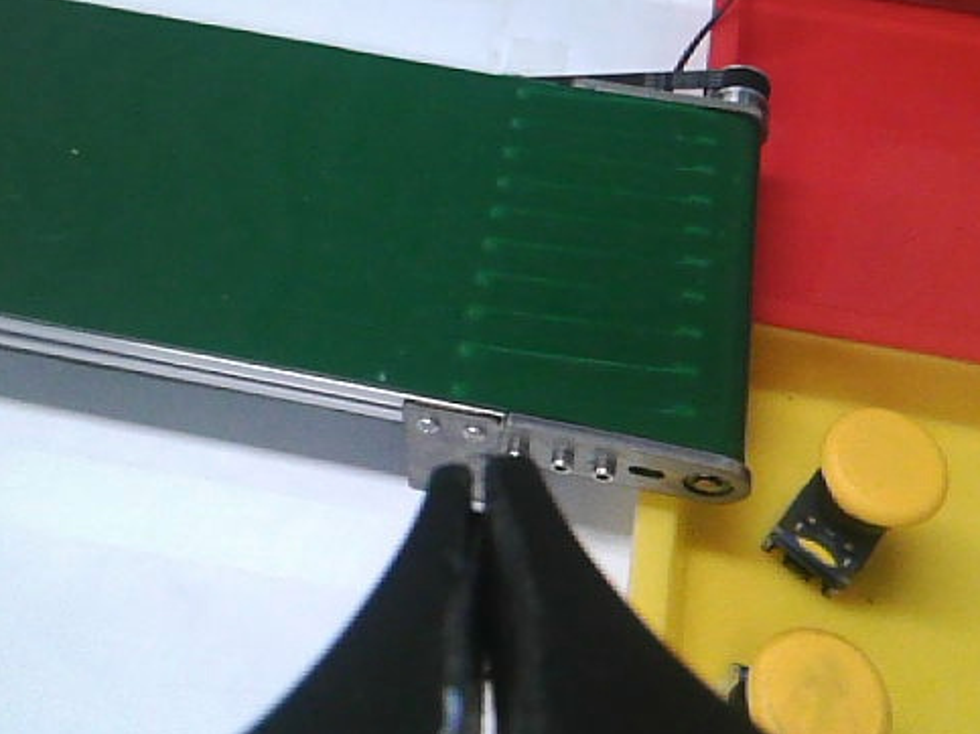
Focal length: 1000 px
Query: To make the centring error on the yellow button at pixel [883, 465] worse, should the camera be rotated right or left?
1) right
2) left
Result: 2
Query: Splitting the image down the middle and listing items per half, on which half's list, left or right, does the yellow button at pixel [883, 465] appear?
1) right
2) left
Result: 1
